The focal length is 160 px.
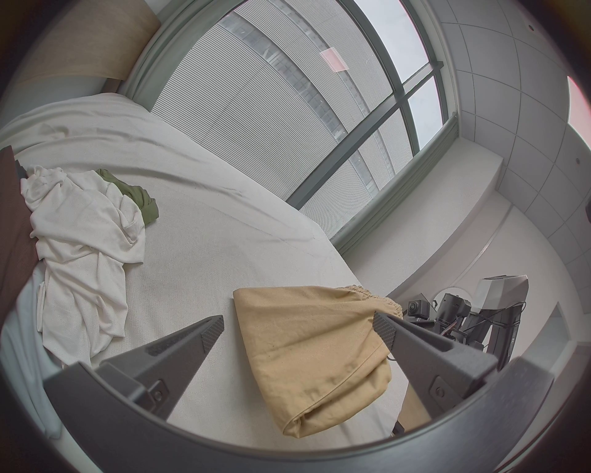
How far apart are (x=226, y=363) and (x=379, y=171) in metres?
1.92

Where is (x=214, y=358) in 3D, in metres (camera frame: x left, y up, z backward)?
(0.115, -0.175, -0.179)

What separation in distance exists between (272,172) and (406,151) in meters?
1.62

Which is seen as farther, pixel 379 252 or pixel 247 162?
pixel 379 252

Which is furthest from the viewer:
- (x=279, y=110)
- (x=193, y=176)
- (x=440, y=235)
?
(x=440, y=235)

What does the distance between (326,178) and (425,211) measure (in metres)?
1.38

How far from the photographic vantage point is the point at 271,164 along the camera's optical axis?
3.992 ft

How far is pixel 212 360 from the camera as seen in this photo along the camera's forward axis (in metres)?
0.17

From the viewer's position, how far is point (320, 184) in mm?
1394

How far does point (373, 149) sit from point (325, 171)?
0.57m

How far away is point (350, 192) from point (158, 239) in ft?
5.41

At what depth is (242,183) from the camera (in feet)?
2.78

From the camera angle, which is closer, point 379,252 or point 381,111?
point 381,111

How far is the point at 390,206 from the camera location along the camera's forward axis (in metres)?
1.80

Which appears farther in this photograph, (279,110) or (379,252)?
(379,252)

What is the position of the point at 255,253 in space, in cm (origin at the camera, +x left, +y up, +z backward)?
(11.3, -4.9, -44.9)

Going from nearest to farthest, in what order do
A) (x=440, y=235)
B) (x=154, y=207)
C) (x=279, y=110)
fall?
(x=154, y=207) < (x=279, y=110) < (x=440, y=235)

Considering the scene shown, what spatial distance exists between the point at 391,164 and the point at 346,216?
80.5 cm

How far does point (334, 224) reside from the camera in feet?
5.89

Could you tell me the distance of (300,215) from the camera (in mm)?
1386

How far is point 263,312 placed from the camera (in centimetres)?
23.3

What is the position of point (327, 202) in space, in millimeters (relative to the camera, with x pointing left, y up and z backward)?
(-329, 342, -1564)

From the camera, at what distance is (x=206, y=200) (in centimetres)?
44.7
